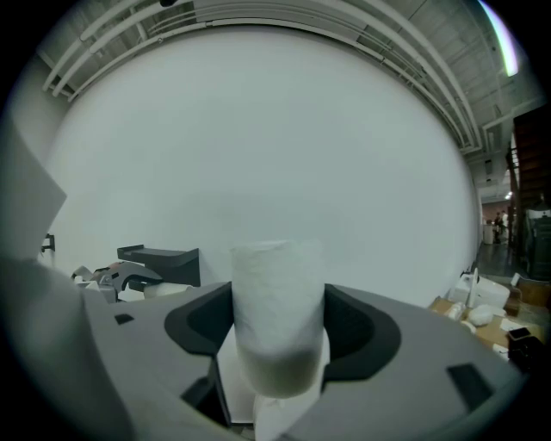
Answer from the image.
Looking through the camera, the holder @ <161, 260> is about 18 cm away.
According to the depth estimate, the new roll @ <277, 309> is 7 cm from the camera.
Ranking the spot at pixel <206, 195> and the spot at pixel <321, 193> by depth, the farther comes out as the spot at pixel <321, 193>.
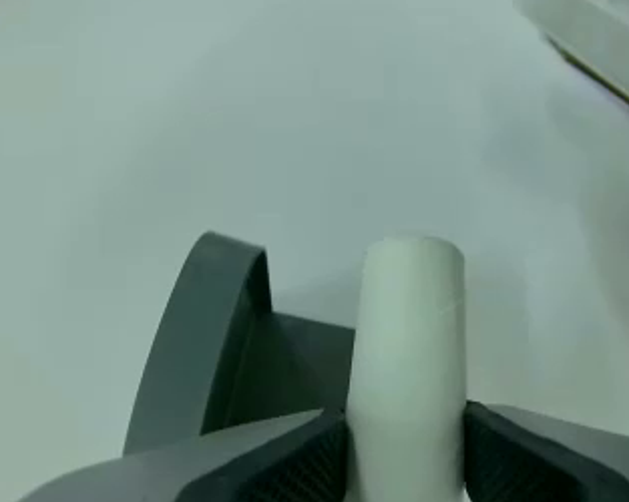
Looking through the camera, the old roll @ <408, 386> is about 9 cm away.
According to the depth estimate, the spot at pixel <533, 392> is 18 cm from the camera.
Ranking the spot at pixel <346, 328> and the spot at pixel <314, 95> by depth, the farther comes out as the spot at pixel <314, 95>.
